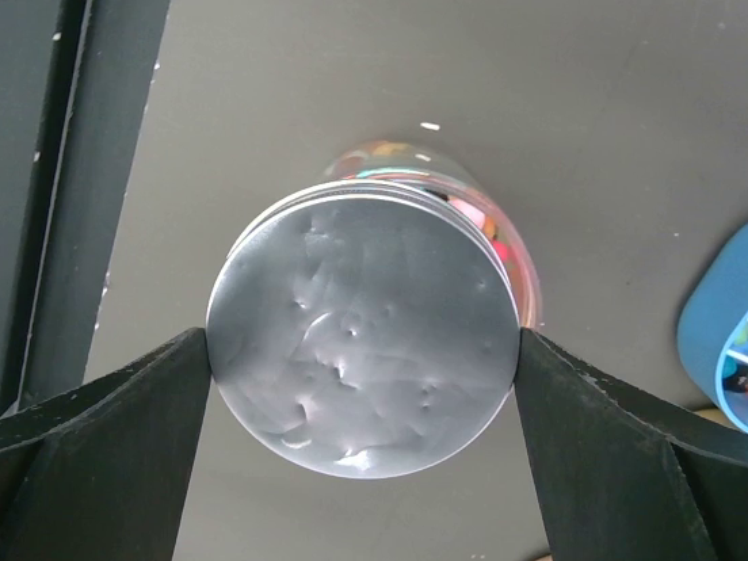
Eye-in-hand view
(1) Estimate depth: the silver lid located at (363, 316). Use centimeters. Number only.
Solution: 14.0
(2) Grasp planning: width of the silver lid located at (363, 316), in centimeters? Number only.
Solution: 8.3
